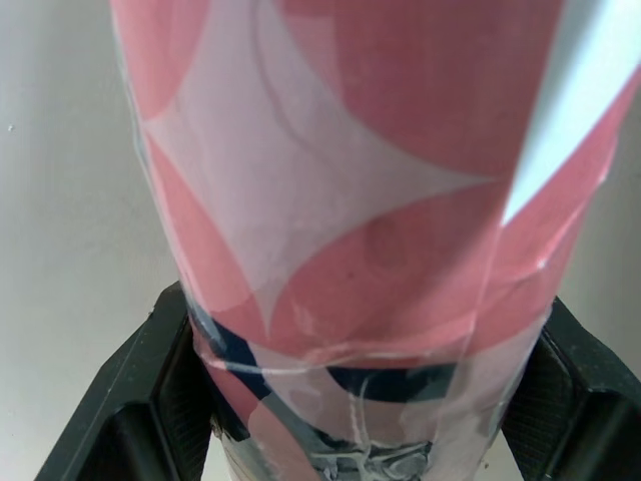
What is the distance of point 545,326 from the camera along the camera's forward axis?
0.068 meters

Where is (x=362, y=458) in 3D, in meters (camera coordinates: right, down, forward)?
(0.006, 0.034, 0.061)

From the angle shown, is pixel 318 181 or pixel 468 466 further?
pixel 468 466

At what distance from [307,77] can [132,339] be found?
2.05 inches

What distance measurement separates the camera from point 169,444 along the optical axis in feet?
0.203

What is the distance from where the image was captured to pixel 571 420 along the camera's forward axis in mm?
60

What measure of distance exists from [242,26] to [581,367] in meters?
0.068

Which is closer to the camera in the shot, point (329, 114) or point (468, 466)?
point (329, 114)

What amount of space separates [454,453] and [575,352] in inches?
1.03

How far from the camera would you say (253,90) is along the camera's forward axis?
0.047m

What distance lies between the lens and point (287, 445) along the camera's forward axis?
62 mm

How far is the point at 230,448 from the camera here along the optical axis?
73mm

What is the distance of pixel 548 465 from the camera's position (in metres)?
0.064

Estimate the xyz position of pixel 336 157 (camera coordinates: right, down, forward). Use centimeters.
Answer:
(0.2, -1.0, 4.8)

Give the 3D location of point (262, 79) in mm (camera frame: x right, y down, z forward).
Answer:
(-7, -19, 46)

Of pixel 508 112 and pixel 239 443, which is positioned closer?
pixel 508 112

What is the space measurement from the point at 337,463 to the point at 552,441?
0.035 m

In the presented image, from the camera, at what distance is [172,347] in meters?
0.065

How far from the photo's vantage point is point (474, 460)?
0.238 feet
